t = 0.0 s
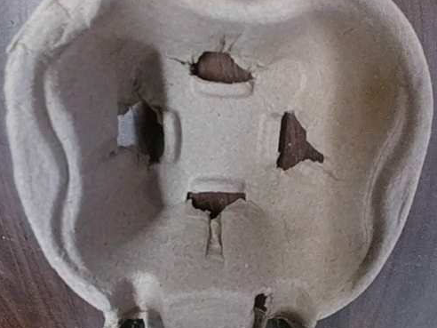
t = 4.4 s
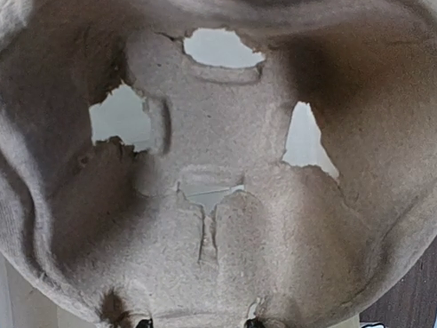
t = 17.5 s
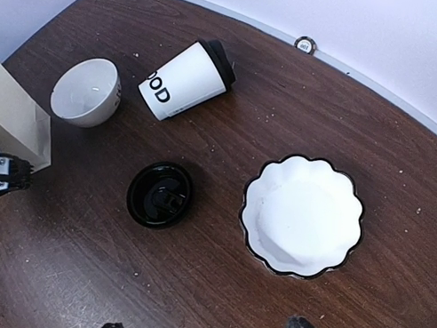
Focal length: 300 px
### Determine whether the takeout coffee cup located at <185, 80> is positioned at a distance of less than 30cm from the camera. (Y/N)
N

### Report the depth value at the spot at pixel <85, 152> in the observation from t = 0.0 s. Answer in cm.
~7.1cm

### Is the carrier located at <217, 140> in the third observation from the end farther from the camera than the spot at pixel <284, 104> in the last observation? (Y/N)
N

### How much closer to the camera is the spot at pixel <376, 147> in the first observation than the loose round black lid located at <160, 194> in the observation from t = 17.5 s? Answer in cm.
31.2cm

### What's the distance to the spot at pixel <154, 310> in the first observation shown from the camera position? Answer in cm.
~8.3cm

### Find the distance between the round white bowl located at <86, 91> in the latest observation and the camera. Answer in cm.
~45.8cm

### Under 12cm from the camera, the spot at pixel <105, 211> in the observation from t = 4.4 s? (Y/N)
Y

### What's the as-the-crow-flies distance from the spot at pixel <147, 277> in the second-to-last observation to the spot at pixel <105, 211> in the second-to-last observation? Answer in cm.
~2.3cm

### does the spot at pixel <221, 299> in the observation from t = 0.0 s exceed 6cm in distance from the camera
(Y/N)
Y

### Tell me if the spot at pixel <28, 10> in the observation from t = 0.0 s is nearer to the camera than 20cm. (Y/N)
Y

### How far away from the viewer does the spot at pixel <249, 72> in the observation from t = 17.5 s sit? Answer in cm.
~46.6cm

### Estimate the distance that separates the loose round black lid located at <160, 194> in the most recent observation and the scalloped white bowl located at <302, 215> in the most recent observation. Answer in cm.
~18.0cm

